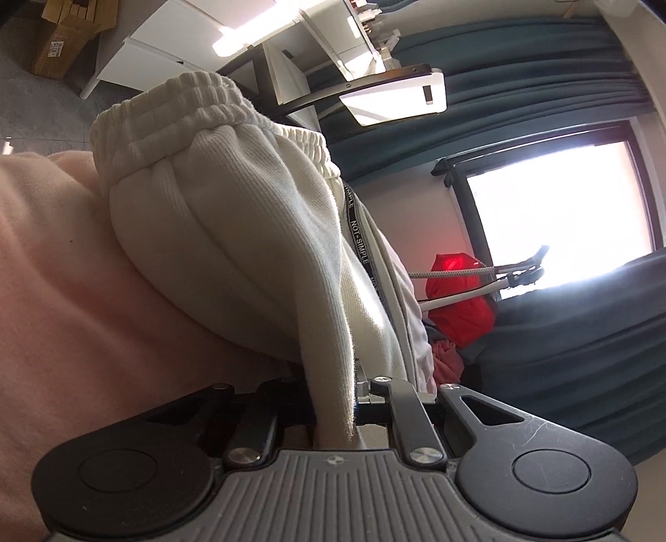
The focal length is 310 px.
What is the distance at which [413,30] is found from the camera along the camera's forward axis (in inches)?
48.11

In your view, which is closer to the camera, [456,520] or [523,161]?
[456,520]

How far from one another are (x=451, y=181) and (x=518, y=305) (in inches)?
28.69

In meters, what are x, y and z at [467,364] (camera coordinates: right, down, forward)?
(0.708, 0.400, 1.520)

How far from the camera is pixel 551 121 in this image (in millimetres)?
1154

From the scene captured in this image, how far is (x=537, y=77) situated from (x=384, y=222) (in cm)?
126.3

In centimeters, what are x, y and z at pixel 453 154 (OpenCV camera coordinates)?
(59.6, -67.7, 136.8)

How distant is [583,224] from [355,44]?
5.013ft

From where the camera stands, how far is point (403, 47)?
1300 millimetres

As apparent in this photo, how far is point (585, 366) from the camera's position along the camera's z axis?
1307 millimetres

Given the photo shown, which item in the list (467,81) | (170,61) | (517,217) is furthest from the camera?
(517,217)

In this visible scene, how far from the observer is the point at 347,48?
85.1 cm

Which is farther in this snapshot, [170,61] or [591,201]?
[591,201]

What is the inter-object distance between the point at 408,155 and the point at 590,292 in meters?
1.24

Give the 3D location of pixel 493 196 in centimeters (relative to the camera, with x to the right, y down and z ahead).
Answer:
(88.8, -51.6, 152.0)

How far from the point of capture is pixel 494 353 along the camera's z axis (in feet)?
4.92

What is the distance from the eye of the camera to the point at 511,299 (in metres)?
1.38

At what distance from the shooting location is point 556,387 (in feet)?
4.57

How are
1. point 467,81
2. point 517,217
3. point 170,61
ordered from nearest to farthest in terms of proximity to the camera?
point 170,61, point 467,81, point 517,217

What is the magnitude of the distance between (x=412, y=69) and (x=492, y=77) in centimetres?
88.1

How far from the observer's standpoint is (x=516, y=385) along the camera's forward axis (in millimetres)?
1485

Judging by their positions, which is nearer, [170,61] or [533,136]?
[170,61]

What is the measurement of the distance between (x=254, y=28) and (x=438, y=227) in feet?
4.21
